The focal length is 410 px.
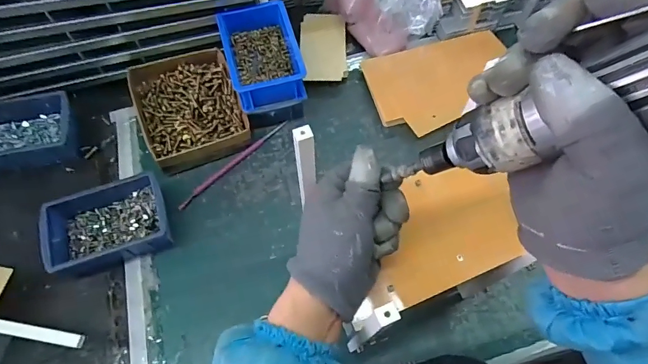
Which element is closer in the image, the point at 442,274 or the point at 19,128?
the point at 442,274

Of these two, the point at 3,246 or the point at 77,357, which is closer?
the point at 77,357

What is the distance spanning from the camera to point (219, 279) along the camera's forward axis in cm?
53.6

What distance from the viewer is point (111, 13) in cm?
58.7

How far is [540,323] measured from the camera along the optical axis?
0.257 m

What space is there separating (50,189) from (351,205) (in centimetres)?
50.3

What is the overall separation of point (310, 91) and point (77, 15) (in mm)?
344

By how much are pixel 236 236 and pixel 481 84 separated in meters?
0.423

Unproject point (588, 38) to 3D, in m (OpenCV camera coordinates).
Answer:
(0.127, -0.068, 0.194)

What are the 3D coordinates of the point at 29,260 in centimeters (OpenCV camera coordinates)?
(-38.3, 10.3, 54.2)

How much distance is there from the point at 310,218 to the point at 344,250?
0.118 feet

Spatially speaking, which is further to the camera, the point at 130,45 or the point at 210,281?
the point at 130,45

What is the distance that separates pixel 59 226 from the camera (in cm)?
54.0

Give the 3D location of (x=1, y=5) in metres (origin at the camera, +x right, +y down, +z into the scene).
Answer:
(-0.422, -0.231, 0.545)

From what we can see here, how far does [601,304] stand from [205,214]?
0.464 meters

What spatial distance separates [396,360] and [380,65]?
43.7 cm

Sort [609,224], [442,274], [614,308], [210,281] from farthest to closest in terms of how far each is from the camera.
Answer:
[210,281], [442,274], [614,308], [609,224]

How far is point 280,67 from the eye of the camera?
0.599 m

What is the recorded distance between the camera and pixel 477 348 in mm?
495

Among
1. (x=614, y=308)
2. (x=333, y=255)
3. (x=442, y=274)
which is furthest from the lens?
(x=442, y=274)

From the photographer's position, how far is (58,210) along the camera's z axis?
54.6cm

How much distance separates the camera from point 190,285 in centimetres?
52.5

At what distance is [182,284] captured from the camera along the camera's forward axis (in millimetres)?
525
